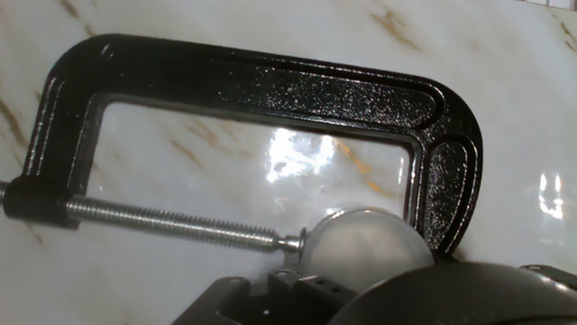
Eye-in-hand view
Query: Give me the depth of the point at 425,52. A rough figure will do. Reply in plain English.
Result: 12 in from the camera.
Query: If you measured straight from the point at 499,212 to the point at 126,305 with a ruler, what would you get? A rough figure will do. Reply in plain English.
Result: Straight line: 10 in.
Query: Guess how far the point at 49,44 is from the lens. A rough figure will do. Reply in plain English.
Result: Approximately 11 in.
Query: Roughly how far is the point at 425,52 from the point at 454,197 in the actual scene? A rough figure will do. Reply in plain English.
Result: Roughly 4 in.
Query: What's the depth of the point at 245,171 in this frame? A rough figure will do. Reply in plain English.
Result: Estimated at 11 in.
